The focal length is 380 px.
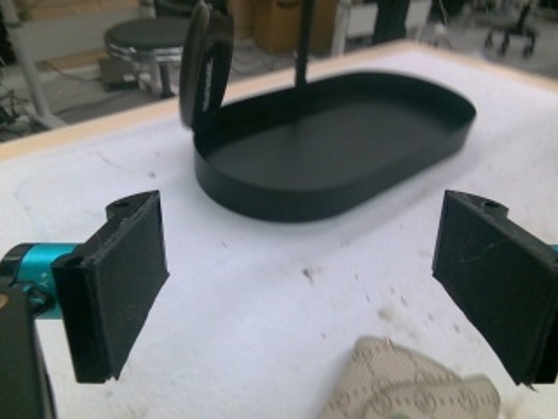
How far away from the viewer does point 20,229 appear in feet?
0.816

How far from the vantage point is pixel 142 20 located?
114.7cm

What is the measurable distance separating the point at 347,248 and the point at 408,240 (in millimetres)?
46

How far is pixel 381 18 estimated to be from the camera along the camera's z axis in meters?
1.349

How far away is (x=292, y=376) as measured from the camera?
183 mm

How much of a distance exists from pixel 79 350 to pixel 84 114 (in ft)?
6.378

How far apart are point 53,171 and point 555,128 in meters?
0.508

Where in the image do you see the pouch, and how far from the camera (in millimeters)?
(410,390), 168 millimeters

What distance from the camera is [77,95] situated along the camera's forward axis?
1.891m

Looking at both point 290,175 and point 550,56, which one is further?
point 550,56

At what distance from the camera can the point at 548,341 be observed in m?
0.071

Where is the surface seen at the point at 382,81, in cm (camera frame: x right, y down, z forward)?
(12.0, -14.9, 44.4)

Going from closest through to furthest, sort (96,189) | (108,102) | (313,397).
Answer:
(313,397) < (96,189) < (108,102)

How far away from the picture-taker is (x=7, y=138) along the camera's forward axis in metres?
1.481

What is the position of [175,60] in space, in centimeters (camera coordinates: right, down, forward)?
(-28.2, -40.4, 101.4)

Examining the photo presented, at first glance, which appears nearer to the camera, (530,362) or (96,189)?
(530,362)

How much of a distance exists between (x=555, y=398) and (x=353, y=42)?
2.772 meters

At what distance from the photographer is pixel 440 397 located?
0.167m
